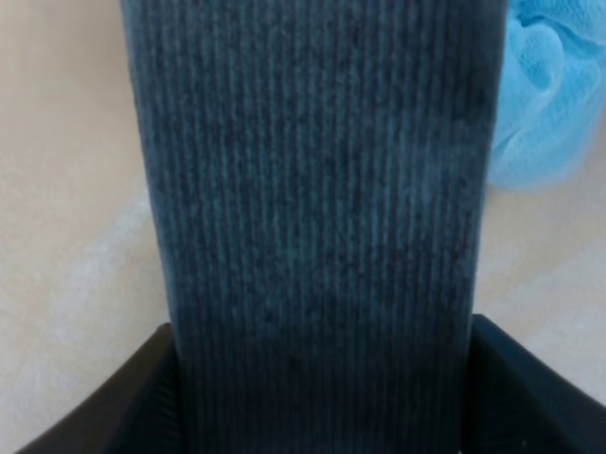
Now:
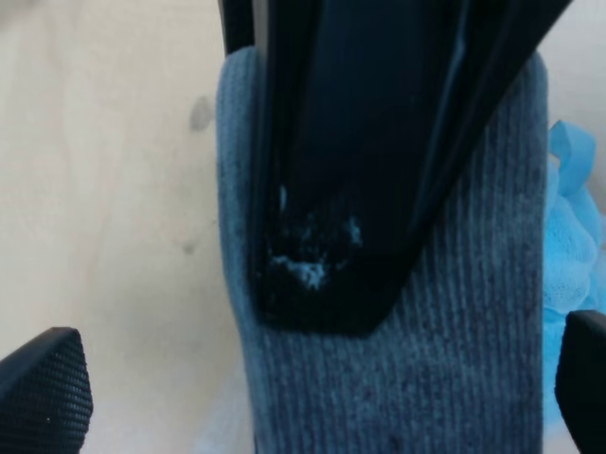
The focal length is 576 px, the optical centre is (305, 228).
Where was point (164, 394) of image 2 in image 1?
[112, 117]
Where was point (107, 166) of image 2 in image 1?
out of view
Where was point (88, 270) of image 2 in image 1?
out of view
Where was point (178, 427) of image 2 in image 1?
[128, 153]
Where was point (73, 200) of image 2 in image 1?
out of view
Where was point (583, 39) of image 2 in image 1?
out of view
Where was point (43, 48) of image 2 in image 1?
out of view
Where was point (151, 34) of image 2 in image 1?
out of view
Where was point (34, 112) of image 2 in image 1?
out of view
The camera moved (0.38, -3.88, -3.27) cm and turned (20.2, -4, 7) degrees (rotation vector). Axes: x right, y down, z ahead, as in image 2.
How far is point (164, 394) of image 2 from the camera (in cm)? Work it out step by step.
Match in image 1: (112, 117)
Lens distortion: small
Without the rotation = (112, 117) rotated by (-20.2, 4, -7) degrees = (156, 344)
Disparity in y = 344 - 394 = -50 px
Pixels from centre = 344 - 228 = 116 px
Depth = (focal length * move down - pixels from centre * move ahead) / disparity = (576 * (-3.88) - 116 * (-3.27)) / (-50) = (-2234.88 - (-379.32)) / (-50) = -1855.56 / (-50) = 37.1 cm
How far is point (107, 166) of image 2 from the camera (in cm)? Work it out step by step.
Match in image 1: out of view, so can't triangulate
Depth by eye ~ 41.2 cm
